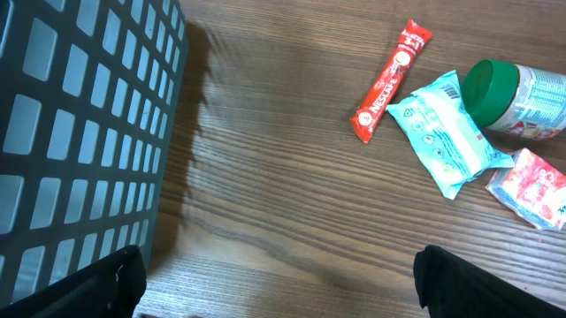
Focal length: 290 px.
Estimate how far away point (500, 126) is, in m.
0.287
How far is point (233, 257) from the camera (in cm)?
32.6
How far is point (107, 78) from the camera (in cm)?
18.5
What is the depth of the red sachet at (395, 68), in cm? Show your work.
Actual size ≈ 14.9 cm
Edges: (356, 134), (420, 27)
Apparent size = √((420 − 356)² + (134 − 27)²) = 125 px
Distance = focal length × actual size / apparent size = 290 × 14.9 / 125 = 34.6 cm
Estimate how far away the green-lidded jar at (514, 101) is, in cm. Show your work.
Actual size ≈ 6.4 cm
Edges: (507, 132), (523, 66)
Apparent size = √((523 − 507)² + (132 − 66)²) = 68 px
Distance = focal length × actual size / apparent size = 290 × 6.4 / 68 = 27.3 cm
